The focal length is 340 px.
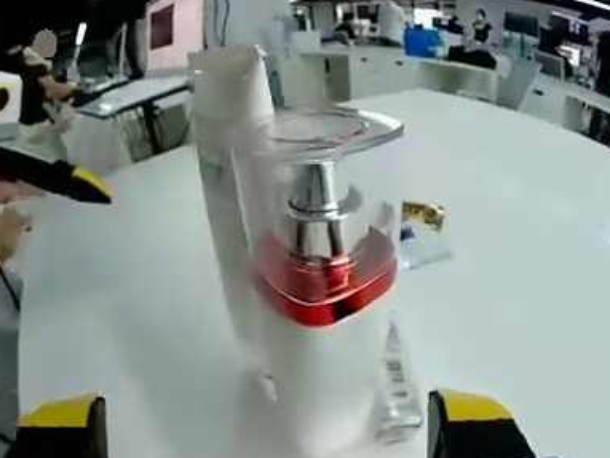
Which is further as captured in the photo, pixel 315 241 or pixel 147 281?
pixel 147 281

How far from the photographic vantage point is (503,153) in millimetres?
524

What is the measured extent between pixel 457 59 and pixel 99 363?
109.42 inches

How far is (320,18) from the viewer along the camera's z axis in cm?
466.7

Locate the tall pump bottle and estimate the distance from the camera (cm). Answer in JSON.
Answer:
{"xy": [318, 296], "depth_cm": 8.8}

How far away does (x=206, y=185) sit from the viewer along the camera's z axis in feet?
0.44

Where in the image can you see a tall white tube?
(227, 184)

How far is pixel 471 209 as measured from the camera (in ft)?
1.21

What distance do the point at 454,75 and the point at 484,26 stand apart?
2.72 metres

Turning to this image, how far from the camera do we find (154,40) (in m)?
0.79

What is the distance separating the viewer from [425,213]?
1.180ft

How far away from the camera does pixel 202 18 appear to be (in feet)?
2.02

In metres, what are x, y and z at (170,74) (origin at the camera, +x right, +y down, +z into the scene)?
(-0.338, -0.411, 0.767)

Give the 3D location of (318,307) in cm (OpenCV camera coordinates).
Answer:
(0.4, 2.1, 8.8)

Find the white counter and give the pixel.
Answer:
(591, 296)

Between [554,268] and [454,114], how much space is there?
0.60 metres

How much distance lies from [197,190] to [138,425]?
349 millimetres

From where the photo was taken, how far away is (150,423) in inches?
6.79

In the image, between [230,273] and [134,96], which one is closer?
[230,273]

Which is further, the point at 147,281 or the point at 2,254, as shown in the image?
the point at 2,254
